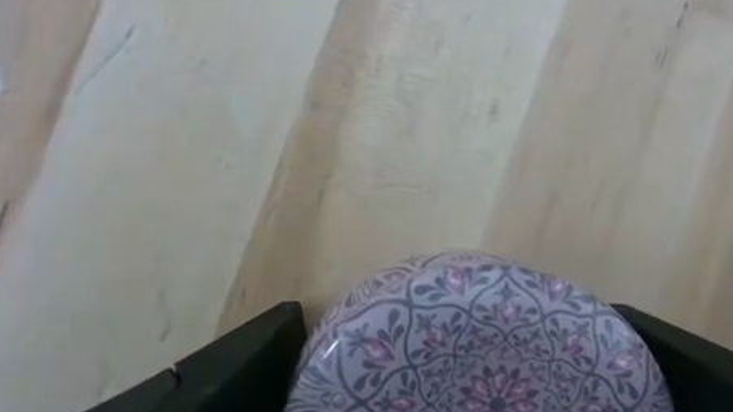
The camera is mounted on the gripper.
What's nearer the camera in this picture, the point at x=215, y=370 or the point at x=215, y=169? The point at x=215, y=370
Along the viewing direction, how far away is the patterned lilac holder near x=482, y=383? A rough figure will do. 7 cm
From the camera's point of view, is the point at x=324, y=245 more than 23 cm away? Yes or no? No
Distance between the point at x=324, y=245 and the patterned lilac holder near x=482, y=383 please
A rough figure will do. 5 cm
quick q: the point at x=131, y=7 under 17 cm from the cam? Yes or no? Yes
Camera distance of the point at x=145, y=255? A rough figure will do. 10 cm
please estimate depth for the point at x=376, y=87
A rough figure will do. 11 cm
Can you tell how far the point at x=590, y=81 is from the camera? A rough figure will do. 11 cm
